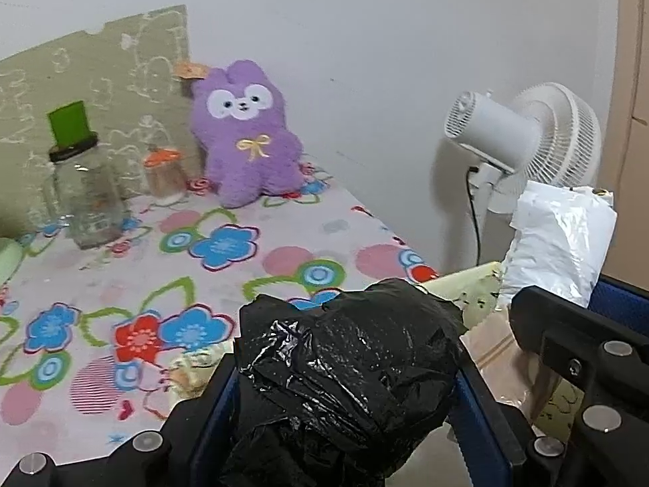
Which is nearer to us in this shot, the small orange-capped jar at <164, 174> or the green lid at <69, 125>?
green lid
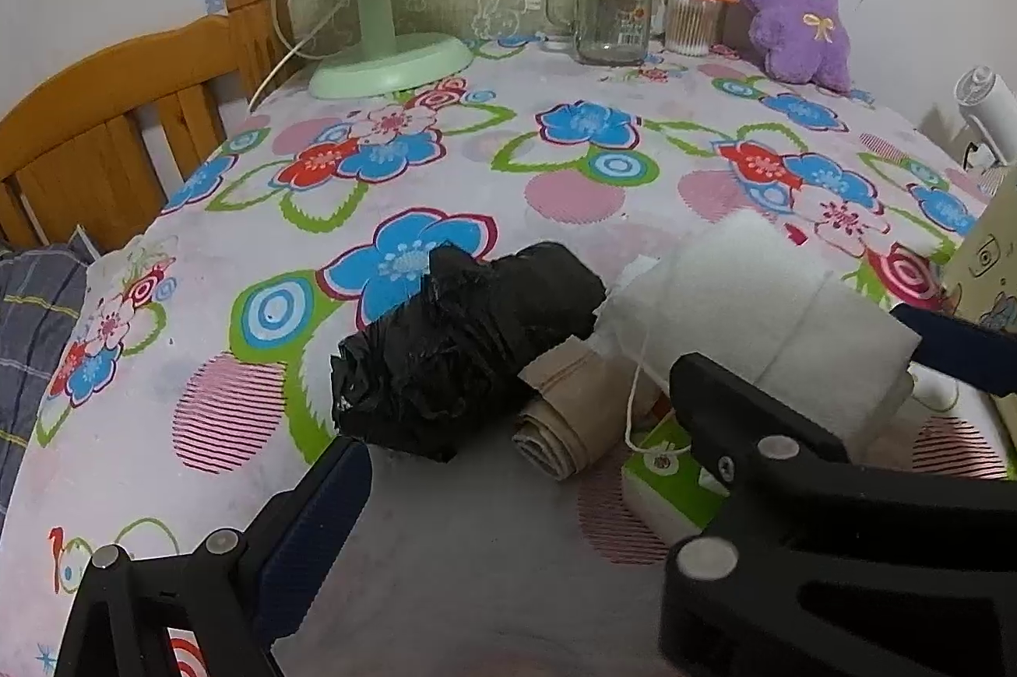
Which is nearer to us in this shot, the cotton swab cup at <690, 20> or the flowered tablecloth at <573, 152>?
flowered tablecloth
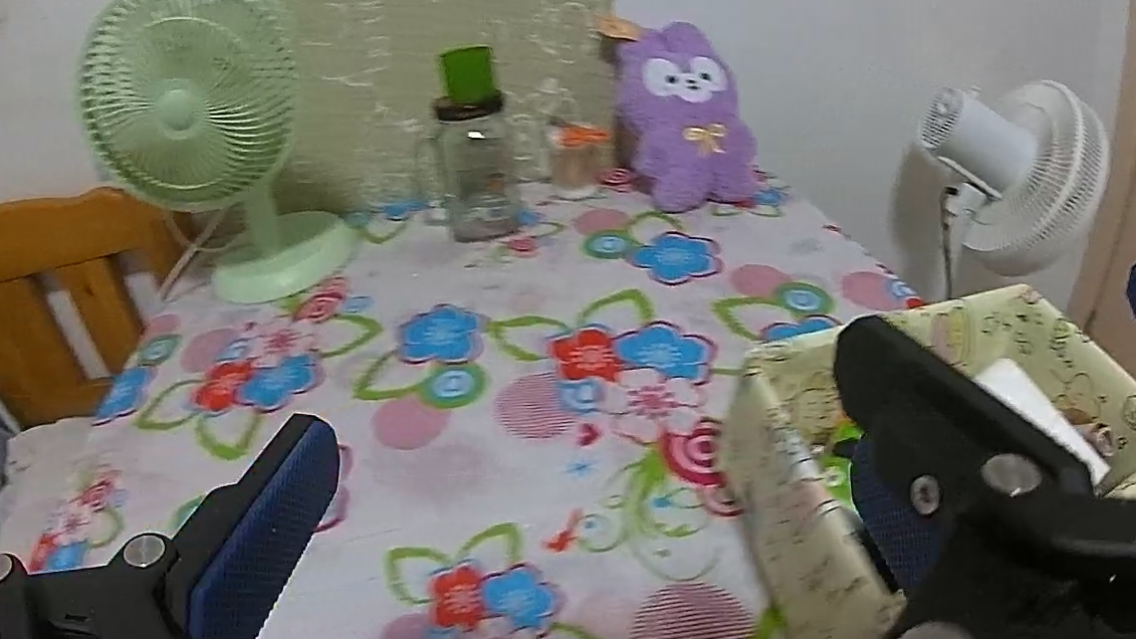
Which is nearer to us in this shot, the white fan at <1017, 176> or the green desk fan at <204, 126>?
green desk fan
